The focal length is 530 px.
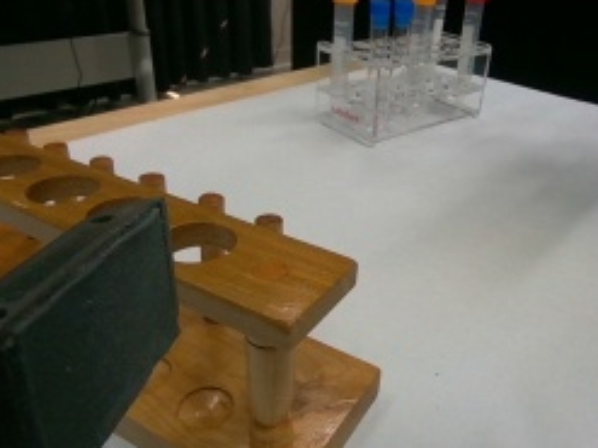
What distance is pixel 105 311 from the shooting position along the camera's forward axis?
74 millimetres

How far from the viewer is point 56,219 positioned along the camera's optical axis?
6.91 inches

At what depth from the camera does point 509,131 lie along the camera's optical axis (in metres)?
0.484

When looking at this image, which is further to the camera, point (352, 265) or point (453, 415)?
point (453, 415)

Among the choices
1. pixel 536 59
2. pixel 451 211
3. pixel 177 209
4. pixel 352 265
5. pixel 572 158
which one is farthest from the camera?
pixel 536 59

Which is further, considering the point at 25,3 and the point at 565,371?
the point at 25,3

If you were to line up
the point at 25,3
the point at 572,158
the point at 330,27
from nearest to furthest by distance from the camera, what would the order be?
1. the point at 572,158
2. the point at 330,27
3. the point at 25,3

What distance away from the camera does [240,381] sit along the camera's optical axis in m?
0.210

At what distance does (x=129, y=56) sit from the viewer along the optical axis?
6.166 feet

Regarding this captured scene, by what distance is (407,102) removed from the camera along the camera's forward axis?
0.481m

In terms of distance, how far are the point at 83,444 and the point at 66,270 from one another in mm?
22

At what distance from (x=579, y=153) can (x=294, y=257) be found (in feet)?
1.285

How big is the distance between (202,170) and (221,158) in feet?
0.084

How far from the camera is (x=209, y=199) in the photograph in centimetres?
21.4

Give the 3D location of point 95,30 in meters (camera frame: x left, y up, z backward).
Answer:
(0.773, 0.750, -2.136)

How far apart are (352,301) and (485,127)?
304 millimetres

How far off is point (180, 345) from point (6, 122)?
218.5cm

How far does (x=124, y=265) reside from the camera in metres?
0.079

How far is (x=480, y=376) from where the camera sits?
0.744ft

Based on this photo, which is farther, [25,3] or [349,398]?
[25,3]

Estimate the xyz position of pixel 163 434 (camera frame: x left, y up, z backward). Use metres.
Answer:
(0.045, -0.071, -0.191)

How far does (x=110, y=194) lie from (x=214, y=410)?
8.5cm

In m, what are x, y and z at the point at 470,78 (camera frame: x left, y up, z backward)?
(-0.177, 0.150, -0.516)
